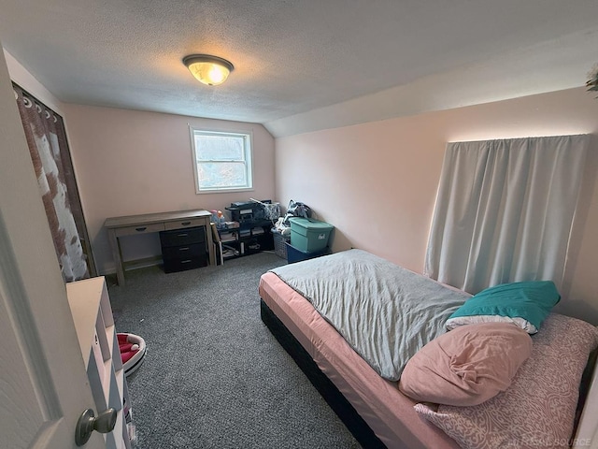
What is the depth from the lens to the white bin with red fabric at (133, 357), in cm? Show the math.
Edge pixels: (121, 332), (130, 375)
Physical size parallel to the image plane ≈ 33.9 cm
Size in the image = √((130 − 121)² + (375 − 332)²) = 44 px
Focal length ≈ 240 px
Distance from the camera = focal length × physical size / size in the image = 240 × 33.9 / 44 = 184.9 cm
